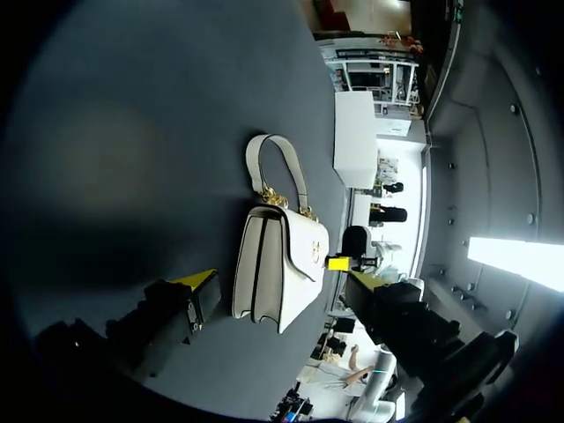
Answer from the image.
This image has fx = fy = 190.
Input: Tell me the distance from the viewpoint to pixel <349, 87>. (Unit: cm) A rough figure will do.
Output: Its depth is about 292 cm.
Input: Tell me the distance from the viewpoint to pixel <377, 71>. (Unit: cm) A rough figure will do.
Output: Its depth is about 227 cm.
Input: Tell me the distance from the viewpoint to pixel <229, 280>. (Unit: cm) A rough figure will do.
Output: Its depth is about 19 cm.
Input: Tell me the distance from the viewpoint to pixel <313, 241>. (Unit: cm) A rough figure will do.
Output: Its depth is about 25 cm.
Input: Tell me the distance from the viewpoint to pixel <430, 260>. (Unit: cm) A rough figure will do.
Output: Its depth is about 381 cm.
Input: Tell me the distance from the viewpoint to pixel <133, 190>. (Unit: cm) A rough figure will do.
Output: Its depth is about 9 cm.
